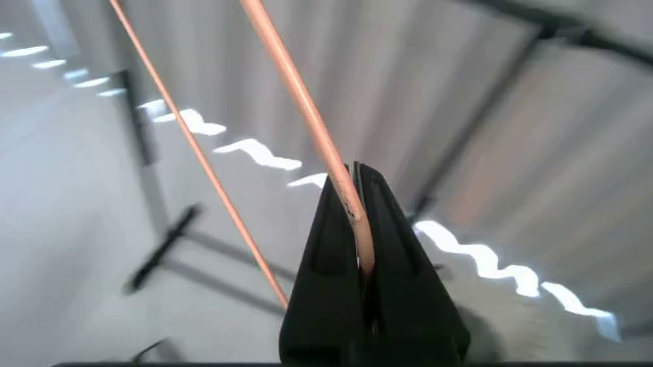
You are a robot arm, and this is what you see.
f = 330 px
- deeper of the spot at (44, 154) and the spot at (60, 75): the spot at (60, 75)
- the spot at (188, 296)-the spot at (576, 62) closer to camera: the spot at (576, 62)
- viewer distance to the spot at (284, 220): 144.5 centimetres
